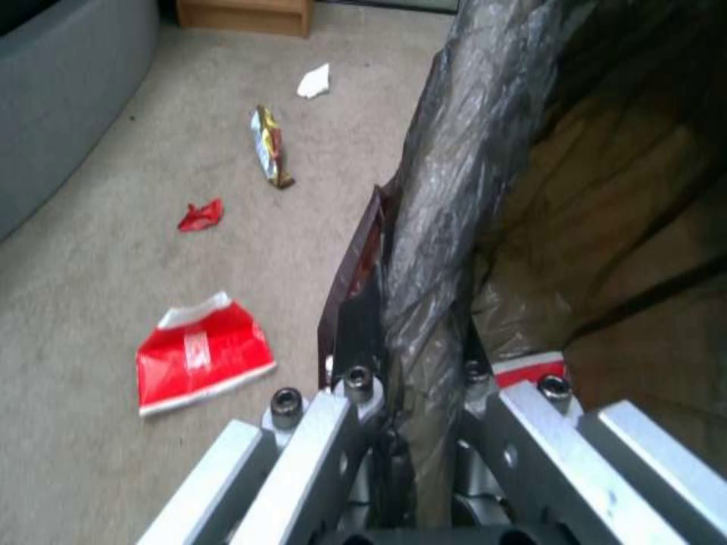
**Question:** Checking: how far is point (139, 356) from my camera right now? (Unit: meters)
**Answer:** 0.415 m

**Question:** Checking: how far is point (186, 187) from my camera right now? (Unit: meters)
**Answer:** 0.642 m

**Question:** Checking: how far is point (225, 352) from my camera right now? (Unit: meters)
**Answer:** 0.446 m

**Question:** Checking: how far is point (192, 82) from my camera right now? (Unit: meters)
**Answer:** 0.876 m

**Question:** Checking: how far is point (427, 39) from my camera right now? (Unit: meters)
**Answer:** 1.214 m

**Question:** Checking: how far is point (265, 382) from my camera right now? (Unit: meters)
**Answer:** 0.449 m

